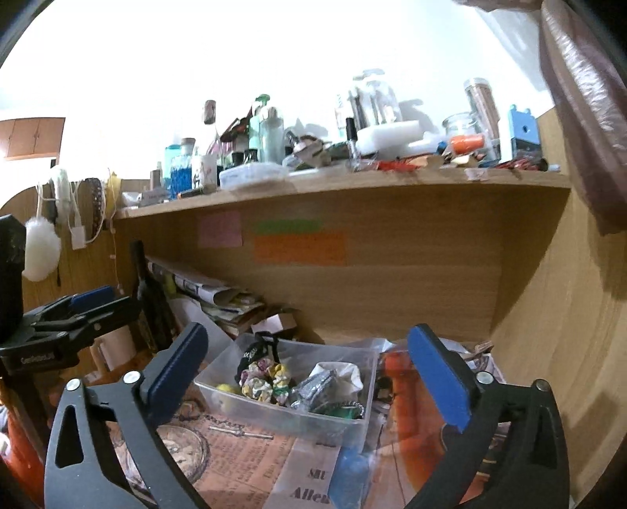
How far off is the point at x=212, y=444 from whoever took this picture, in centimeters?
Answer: 25.1 centimeters.
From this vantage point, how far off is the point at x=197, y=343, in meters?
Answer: 0.096 meters.
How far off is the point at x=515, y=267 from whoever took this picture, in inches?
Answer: 11.5 inches.
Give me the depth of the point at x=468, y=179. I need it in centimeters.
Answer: 17.7 centimeters.
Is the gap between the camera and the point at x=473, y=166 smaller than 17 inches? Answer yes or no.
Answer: Yes.
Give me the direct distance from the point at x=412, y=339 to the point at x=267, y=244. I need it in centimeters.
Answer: 44.5 centimeters.
